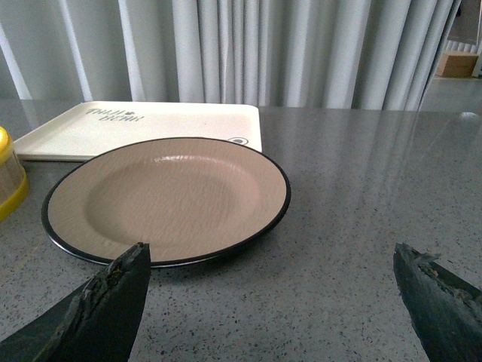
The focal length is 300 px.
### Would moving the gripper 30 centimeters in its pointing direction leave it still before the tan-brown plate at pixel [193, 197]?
no

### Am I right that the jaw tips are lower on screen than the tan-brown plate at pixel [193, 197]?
Yes.

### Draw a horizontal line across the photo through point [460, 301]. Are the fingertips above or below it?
The fingertips appear above point [460, 301] in the photo.

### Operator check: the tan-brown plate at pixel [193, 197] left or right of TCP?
Left, as far as I can tell.

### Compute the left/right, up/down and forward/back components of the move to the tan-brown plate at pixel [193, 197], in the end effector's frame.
Shift 6.0 centimeters left, 10.3 centimeters down and 19.5 centimeters forward.

